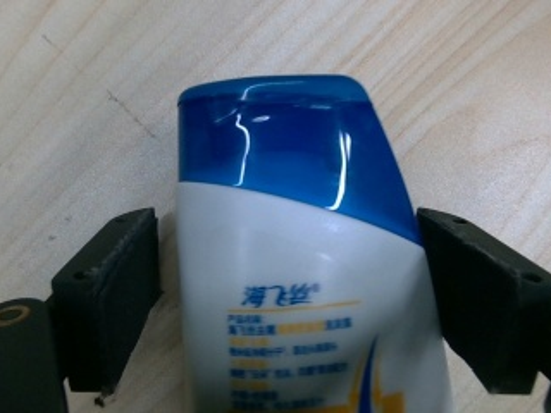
the blue cap seen at (283, 136) size along longest axis: 2 in
depth to the bottle seen at (314, 336): 3 in
width of the blue cap seen at (283, 136): 1 in
